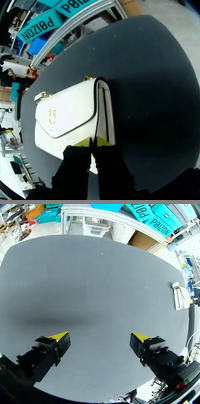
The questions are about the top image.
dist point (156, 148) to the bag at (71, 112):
137 millimeters
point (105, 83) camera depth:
135 millimeters
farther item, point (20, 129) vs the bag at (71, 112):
point (20, 129)
